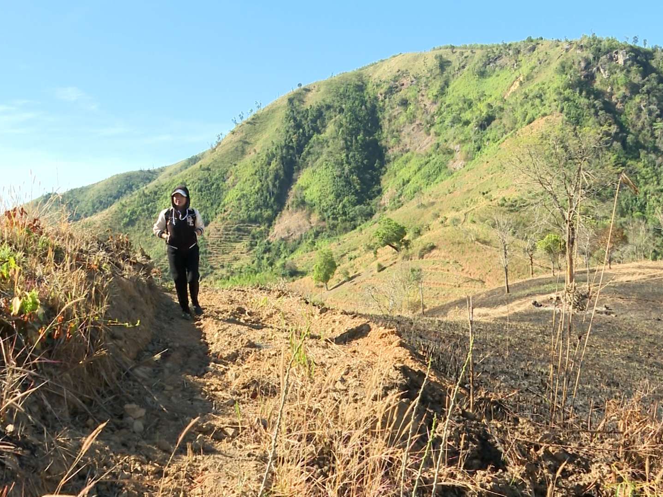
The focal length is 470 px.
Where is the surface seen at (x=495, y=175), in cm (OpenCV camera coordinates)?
(2550, -1136, 7429)

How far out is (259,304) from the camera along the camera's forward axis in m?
5.83

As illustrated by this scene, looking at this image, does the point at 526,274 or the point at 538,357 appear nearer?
the point at 538,357

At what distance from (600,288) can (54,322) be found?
4.10 meters

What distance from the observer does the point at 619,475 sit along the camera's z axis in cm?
337

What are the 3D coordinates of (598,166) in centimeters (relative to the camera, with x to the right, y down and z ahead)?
(949, -292, 1717)

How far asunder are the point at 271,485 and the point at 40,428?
1.20 meters

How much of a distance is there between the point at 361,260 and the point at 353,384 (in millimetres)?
64786

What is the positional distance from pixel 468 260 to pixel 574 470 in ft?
156

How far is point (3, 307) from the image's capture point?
261 cm

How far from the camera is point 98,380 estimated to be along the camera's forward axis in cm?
288

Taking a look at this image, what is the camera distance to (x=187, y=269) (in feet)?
17.1

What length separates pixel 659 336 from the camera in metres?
13.5

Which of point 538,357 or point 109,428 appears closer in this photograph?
point 109,428

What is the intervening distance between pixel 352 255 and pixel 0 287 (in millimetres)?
69742

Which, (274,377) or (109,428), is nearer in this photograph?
(109,428)

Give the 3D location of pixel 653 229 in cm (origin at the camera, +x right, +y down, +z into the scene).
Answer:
(3447, -199, 5213)

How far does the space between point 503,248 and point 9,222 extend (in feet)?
95.6

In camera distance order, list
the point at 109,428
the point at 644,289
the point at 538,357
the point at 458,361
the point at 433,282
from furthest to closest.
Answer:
the point at 433,282 → the point at 644,289 → the point at 538,357 → the point at 458,361 → the point at 109,428

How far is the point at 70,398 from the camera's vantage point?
2.60m

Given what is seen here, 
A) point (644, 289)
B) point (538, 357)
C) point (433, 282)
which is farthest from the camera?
point (433, 282)

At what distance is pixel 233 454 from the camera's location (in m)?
2.58

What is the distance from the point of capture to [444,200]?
77.8 meters
